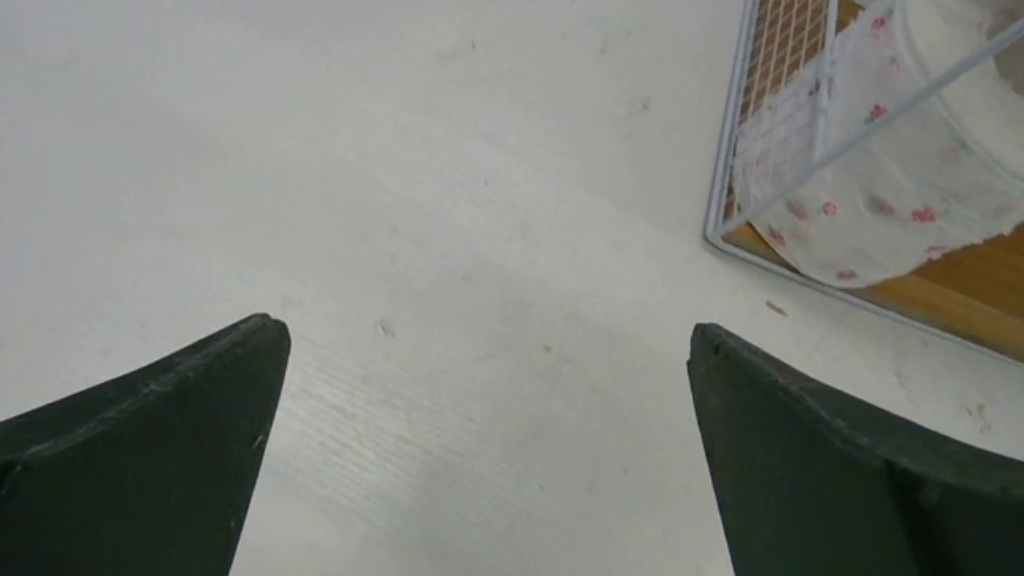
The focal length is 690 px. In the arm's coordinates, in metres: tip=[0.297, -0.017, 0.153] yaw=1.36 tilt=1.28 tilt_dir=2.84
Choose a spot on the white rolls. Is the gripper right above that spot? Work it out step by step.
White rolls: pixel (953, 120)
Spot straight below the gripper: (398, 426)
Offset right in the picture ≈ 0.171 m
Offset up in the picture ≈ 0.095 m
Picture right, in the arm's axes = (cos(yaw), sin(yaw)) = (cos(1.36), sin(1.36)) = (0.209, 0.978)
Picture up, in the arm's axes = (-sin(yaw), cos(yaw)) = (-0.978, 0.209)
Move = offset right * picture right + offset up * picture up = 0.171 * (0.209, 0.978) + 0.095 * (-0.978, 0.209) = (-0.057, 0.187) m
Target = tip + move = (0.297, -0.017) + (-0.057, 0.187) = (0.240, 0.170) m
Distance to move = sqrt((-0.057)^2 + 0.187^2) = 0.195 m
Lined up (within 0.02 m)? 0.195 >= 0.02, so no
